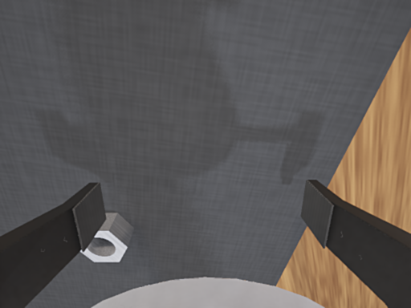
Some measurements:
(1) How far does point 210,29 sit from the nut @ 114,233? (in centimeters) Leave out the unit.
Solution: 13.7
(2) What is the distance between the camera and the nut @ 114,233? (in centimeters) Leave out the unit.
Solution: 15.2
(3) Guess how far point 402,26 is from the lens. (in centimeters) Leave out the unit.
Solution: 10.3
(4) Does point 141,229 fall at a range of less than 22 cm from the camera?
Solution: yes
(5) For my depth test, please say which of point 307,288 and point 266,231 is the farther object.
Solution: point 307,288
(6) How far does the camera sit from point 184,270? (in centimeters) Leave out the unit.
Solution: 19.6
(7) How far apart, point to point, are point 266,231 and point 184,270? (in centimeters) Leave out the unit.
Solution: 8.2
